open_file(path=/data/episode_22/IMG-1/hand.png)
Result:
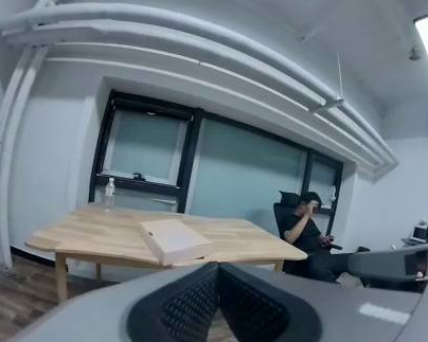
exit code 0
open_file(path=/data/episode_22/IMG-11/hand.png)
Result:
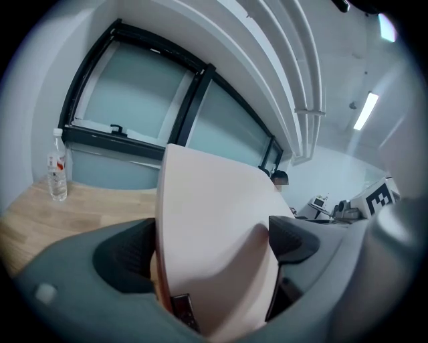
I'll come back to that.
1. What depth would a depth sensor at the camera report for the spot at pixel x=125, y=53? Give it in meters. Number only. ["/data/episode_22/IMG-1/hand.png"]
1.13
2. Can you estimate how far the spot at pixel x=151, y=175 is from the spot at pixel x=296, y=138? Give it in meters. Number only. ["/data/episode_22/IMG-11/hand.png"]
2.66
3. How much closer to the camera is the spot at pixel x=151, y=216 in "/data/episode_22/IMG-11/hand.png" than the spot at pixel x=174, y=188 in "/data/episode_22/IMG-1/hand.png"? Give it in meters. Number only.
1.28
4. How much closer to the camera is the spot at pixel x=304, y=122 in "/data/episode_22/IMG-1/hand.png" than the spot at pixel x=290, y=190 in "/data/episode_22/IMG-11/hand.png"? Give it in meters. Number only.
1.02
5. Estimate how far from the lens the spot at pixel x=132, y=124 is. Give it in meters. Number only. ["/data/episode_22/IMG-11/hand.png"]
0.59
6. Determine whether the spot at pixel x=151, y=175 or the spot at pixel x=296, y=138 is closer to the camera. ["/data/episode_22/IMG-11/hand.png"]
spot at pixel x=151, y=175
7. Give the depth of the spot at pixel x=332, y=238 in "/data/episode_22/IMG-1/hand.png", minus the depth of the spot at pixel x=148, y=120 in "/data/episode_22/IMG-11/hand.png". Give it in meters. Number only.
0.54
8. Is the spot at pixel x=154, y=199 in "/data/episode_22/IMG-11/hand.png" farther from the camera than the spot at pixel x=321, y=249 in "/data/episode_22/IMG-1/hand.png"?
no
